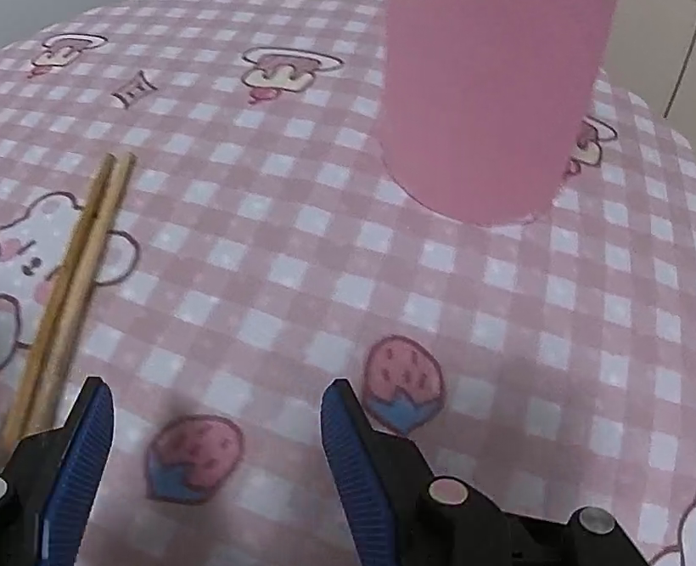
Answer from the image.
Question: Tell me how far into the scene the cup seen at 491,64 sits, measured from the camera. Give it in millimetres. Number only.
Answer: 142

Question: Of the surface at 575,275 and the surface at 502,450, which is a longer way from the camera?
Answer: surface at 575,275

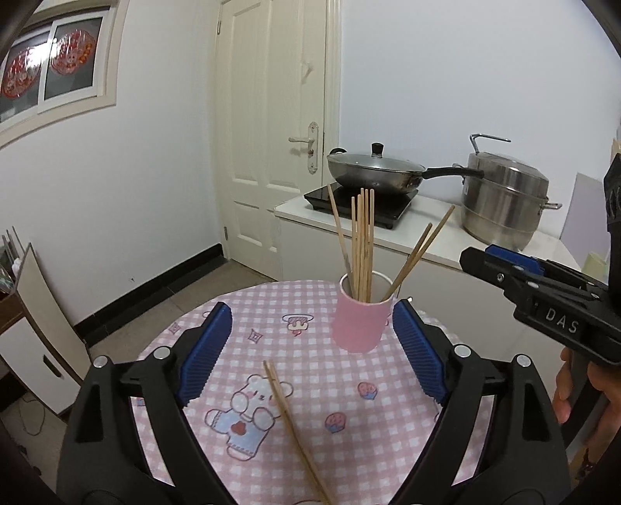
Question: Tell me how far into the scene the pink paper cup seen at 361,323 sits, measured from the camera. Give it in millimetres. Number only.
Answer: 313

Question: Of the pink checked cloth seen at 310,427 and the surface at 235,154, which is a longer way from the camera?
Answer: surface at 235,154

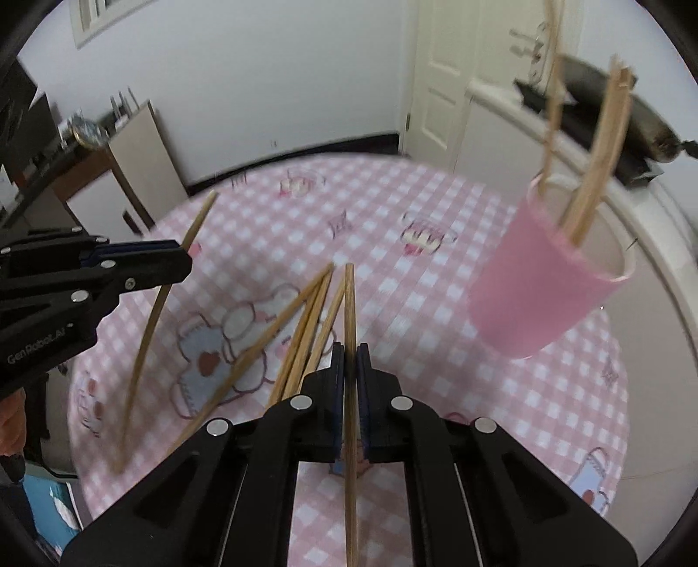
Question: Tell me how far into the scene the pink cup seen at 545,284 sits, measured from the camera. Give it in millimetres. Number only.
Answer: 111

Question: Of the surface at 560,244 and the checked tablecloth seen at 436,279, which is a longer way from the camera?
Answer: checked tablecloth seen at 436,279

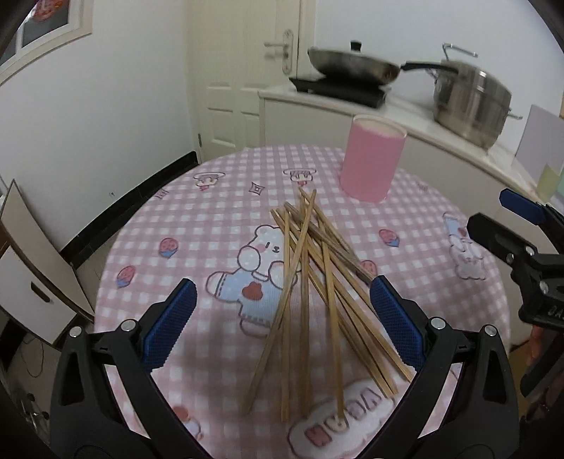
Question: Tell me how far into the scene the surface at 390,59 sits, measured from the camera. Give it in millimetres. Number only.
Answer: 662

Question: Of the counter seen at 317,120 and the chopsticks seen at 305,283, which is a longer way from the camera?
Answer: counter

